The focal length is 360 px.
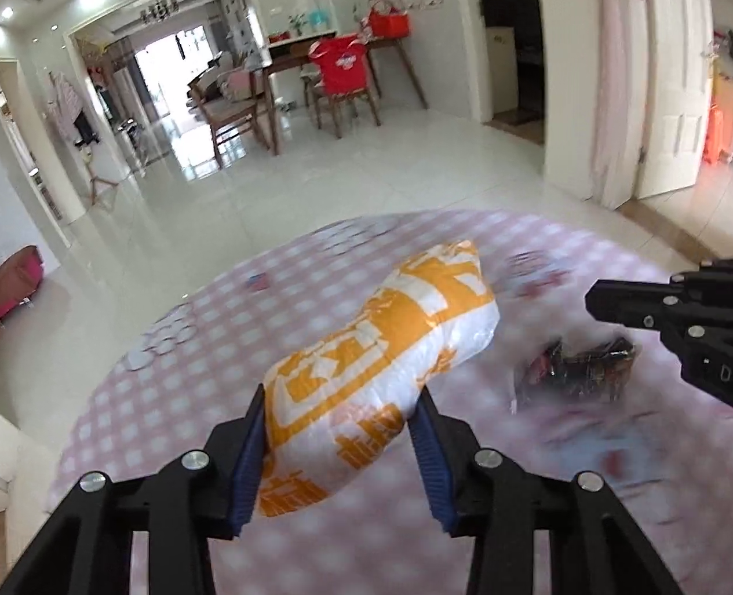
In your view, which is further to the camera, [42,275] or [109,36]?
[109,36]

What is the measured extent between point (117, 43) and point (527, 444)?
5.734m

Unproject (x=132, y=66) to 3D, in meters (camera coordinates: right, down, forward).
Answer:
(-3.134, -3.223, 3.337)

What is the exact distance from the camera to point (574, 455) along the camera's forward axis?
157 mm

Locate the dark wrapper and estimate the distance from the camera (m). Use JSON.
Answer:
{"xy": [583, 372], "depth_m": 0.188}

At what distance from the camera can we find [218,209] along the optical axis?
201.0 centimetres

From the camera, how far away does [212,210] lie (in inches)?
79.84

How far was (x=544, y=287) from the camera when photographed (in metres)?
0.247

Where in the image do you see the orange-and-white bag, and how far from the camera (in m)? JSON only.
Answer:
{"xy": [383, 367], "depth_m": 0.103}

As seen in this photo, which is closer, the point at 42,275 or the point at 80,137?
the point at 42,275

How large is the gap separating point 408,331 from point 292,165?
2.427 metres

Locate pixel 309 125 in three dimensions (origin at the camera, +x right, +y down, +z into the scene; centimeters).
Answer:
(-49.9, -156.9, 295.3)

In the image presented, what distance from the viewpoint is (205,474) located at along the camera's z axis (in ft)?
0.221

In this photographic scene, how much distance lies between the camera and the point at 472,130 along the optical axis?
91.07 inches

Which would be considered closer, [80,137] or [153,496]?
[153,496]

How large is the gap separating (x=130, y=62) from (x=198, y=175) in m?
2.988

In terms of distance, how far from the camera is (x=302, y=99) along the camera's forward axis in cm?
349.8

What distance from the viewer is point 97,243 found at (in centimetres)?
214.5

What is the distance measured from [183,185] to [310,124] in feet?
4.162
